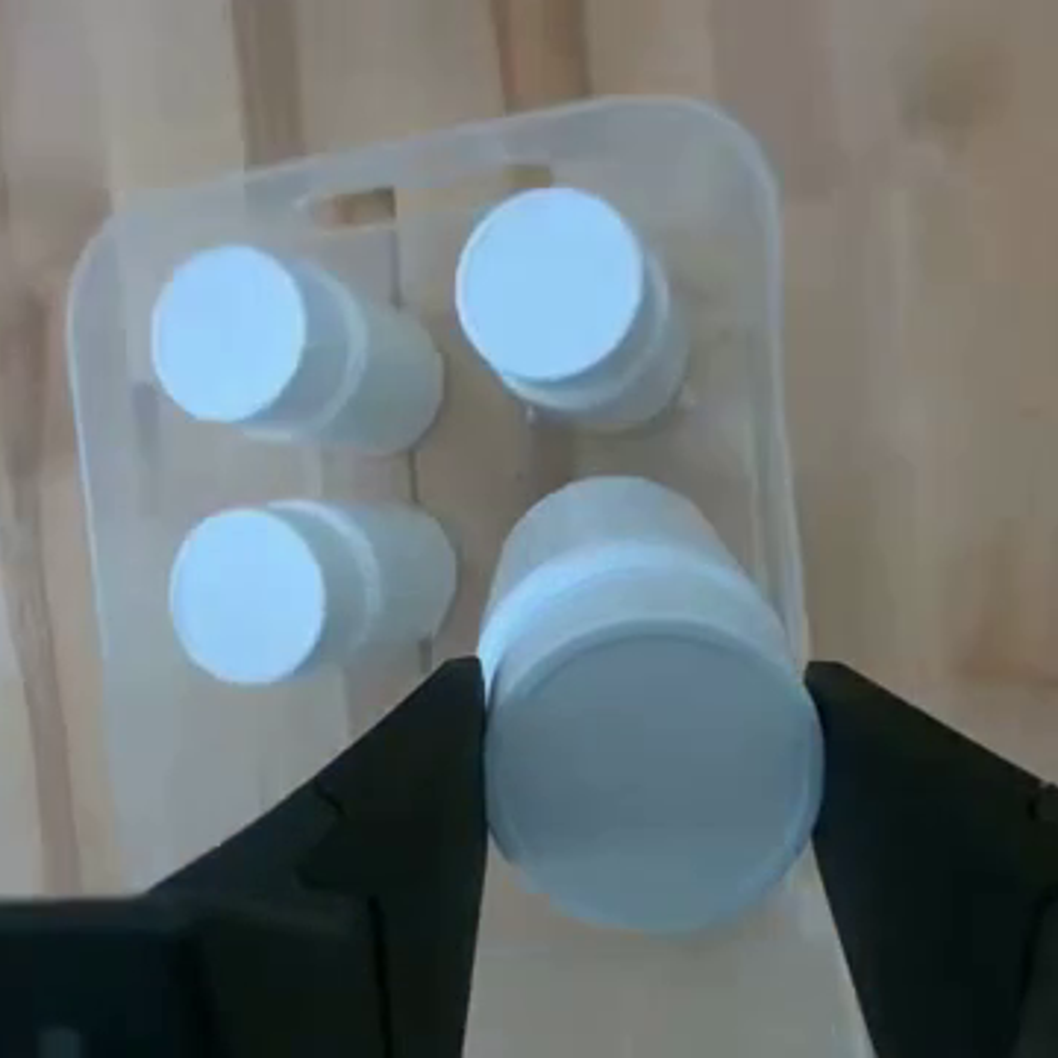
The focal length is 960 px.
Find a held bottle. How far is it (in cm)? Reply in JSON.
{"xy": [656, 733], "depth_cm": 9.3}
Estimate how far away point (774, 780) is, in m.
0.09
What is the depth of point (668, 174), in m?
0.25
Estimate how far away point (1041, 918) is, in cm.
6.0
